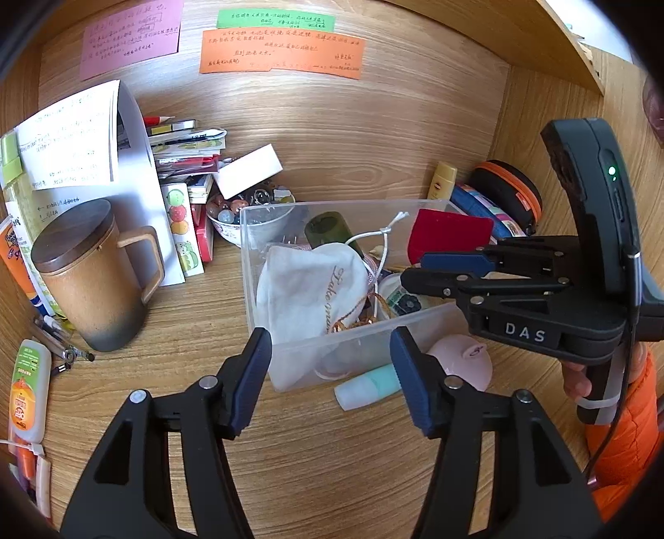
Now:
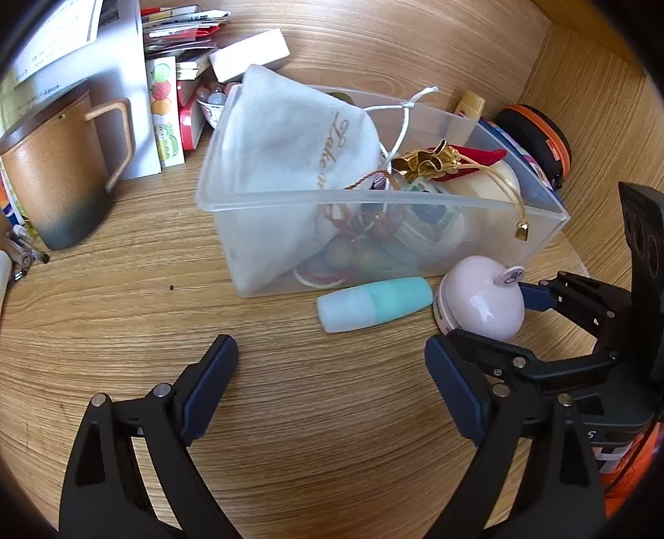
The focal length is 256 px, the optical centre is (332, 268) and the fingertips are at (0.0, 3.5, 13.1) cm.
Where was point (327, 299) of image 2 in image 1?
[341, 388]
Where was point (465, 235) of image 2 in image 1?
[439, 323]
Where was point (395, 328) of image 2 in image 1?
[392, 400]
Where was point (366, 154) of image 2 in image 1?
[358, 284]
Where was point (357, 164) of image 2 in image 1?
[352, 292]
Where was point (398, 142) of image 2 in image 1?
[382, 263]
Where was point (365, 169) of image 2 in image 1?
[358, 295]
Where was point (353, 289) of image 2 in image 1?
[359, 378]
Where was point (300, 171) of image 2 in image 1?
[312, 305]
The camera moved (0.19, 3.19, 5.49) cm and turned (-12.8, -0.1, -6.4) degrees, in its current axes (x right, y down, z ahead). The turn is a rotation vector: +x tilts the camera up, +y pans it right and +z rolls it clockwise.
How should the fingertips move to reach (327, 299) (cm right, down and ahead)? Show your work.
Match in image 1: (341, 388)
Lens distortion: too large to triangulate
Depth ≈ 13.3 cm
Right of the camera = (x - centre x) * depth / focal length = (327 - 332) * 13.3 / 256 = -0.3 cm
Down from the camera = (y - centre y) * depth / focal length = (299 - 268) * 13.3 / 256 = 1.6 cm
From the fingertips = (right, down, depth) - fingertips = (-0.3, 1.6, 13.3) - (0.0, 3.5, 13.1) = (-0.3, -1.9, 0.2) cm
Between the fingers? maybe
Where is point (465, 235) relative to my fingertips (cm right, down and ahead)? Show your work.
Match in image 1: (439, 323)
Lens distortion: too large to triangulate
Depth ≈ 13.2 cm
Right of the camera ≈ 7.7 cm
Down from the camera ≈ -1.9 cm
From the fingertips = (right, down, depth) - fingertips = (7.7, -1.9, 13.2) - (0.0, 3.5, 13.1) = (7.7, -5.4, 0.1) cm
Between the fingers? no
